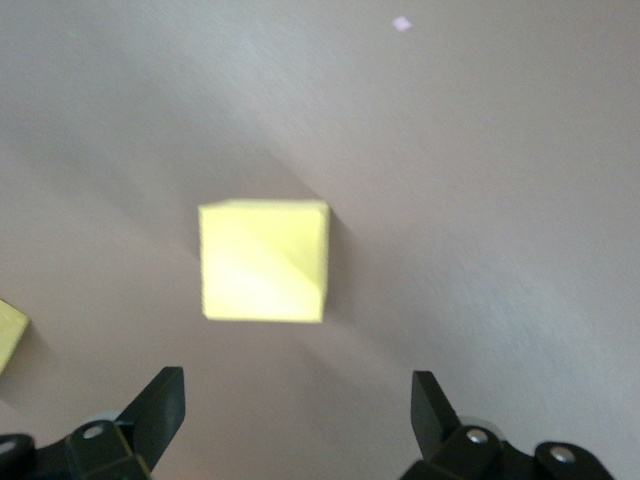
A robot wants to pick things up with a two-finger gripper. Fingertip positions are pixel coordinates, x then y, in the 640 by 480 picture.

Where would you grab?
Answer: [[266, 321], [277, 180]]

